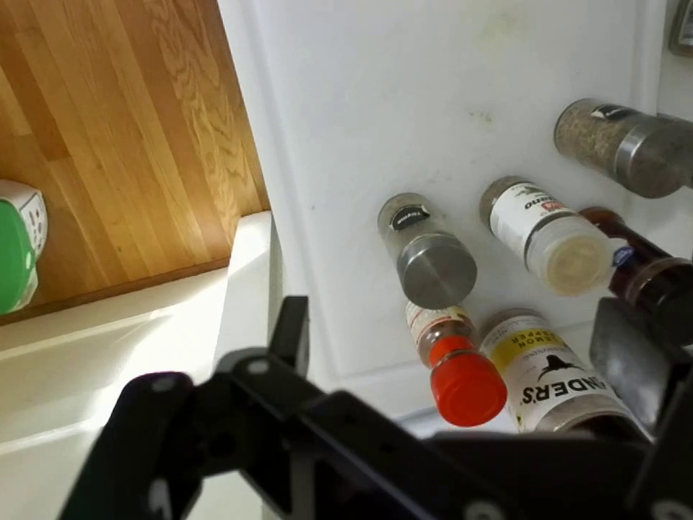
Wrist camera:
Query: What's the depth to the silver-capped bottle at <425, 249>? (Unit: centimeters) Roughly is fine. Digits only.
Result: 30
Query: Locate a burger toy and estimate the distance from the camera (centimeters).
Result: No burger toy in view.
